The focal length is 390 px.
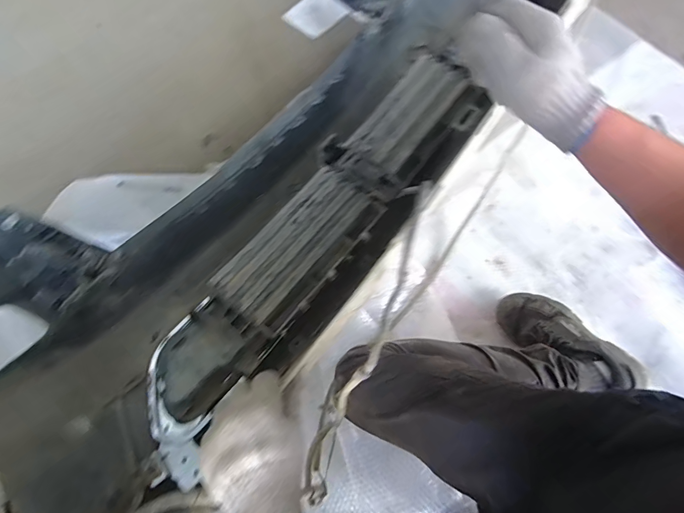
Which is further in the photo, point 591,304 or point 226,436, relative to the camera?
point 591,304

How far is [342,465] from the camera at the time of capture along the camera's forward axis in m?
0.70

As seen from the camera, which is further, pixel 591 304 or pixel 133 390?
pixel 591 304

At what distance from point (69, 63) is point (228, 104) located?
445mm

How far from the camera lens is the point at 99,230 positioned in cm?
78.7

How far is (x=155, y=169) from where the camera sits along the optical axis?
3.239 ft

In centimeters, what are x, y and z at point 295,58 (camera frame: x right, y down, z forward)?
(-13.0, -55.8, 107.4)

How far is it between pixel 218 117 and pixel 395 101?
49.4 cm

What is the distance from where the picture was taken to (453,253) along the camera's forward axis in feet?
2.91

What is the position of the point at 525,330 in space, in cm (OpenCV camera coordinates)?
(35.1, 14.1, 76.1)

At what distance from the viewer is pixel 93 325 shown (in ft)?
2.24

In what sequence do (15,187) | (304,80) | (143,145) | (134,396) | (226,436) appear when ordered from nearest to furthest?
1. (226,436)
2. (134,396)
3. (15,187)
4. (143,145)
5. (304,80)

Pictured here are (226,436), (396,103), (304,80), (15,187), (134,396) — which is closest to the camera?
(226,436)

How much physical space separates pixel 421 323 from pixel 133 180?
73.3 centimetres

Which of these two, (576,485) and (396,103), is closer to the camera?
(576,485)

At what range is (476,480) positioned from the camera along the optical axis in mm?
475

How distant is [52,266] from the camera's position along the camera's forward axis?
624 mm

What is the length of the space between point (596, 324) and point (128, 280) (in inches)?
36.95

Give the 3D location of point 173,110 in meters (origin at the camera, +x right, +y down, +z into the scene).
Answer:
(-0.437, -0.380, 0.983)

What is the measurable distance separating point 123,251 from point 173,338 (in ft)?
0.60

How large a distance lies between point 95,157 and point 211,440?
0.85 metres

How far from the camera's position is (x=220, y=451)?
0.34 meters

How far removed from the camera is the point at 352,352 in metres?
0.62
